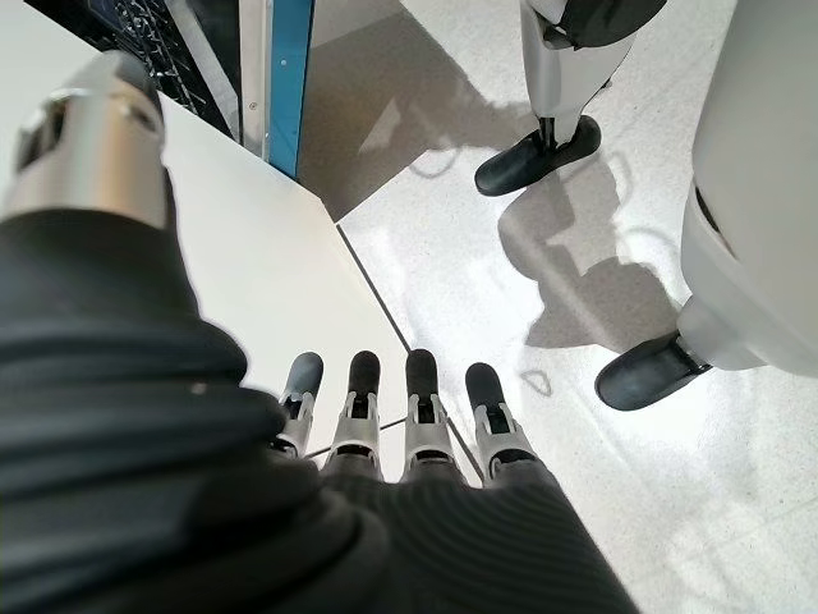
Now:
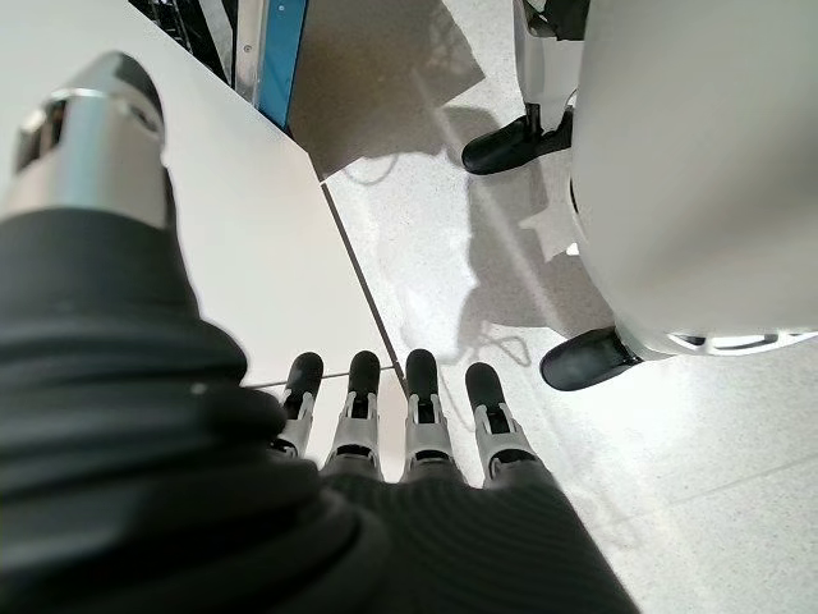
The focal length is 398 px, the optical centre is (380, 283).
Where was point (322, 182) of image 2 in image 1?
[336, 223]
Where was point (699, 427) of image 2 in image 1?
[783, 433]
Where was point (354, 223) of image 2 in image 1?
[374, 260]
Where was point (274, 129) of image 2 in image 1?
[283, 179]
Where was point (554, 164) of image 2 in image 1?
[572, 175]
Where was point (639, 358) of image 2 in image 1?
[708, 366]
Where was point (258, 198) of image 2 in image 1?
[282, 249]
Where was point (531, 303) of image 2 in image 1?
[573, 320]
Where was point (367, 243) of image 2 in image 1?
[390, 278]
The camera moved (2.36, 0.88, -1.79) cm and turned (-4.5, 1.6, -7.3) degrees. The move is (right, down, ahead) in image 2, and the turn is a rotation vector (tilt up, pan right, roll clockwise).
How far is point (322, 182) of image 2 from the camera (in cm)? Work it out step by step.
Same point in image 1: (336, 223)
Lens distortion: small
Corrected for the turn = (336, 223) rotated by (4.5, -1.6, 7.3) degrees = (334, 184)
Shift in x = 334 - 322 = 12 px
Pixels from centre = 334 - 380 = -46 px
Depth = (focal length * move right - pixels from centre * move ahead) / shift = (398 * 2.36 - (-46) * (-1.79)) / 12 = (939.28 - 82.34) / 12 = 856.94 / 12 = 71.4 cm
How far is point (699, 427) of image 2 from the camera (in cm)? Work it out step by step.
Same point in image 1: (783, 433)
Lens distortion: too large to triangulate
Estimated depth ≈ 48.8 cm
